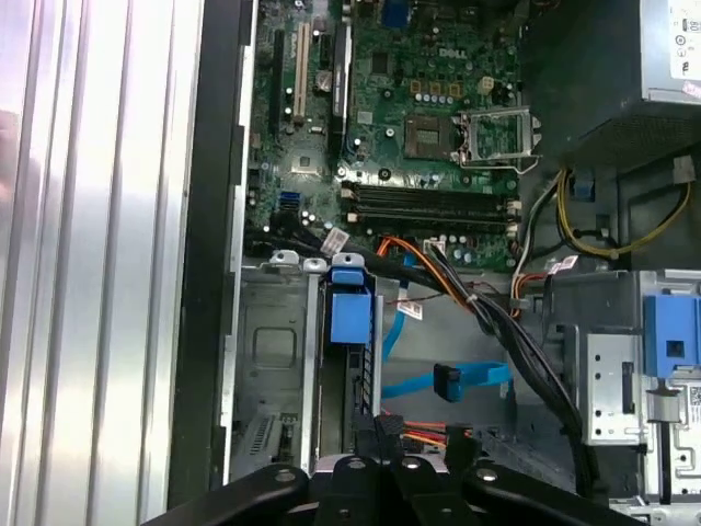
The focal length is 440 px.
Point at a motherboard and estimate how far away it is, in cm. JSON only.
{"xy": [392, 126], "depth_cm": 39.3}
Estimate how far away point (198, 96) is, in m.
0.218
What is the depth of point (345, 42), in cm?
32.2
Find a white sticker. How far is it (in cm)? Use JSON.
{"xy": [685, 30], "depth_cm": 26.9}
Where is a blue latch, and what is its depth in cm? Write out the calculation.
Position in the image: (673, 328)
Opposite edges: (671, 295), (671, 374)
Apparent size = 374 - 295 = 79 px
Physical size: about 4.3 cm
Distance = focal length * physical size / apparent size = 440 * 4.3 / 79 = 23.9 cm
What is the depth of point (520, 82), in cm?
41.3
